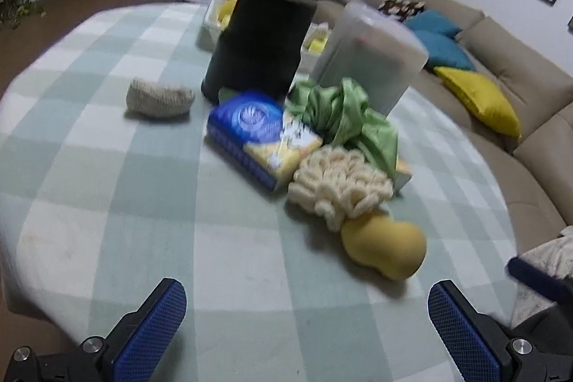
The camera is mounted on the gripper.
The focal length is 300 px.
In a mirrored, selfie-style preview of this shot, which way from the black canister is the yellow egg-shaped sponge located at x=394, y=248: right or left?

Left.

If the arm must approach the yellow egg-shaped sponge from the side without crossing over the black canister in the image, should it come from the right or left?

Right.

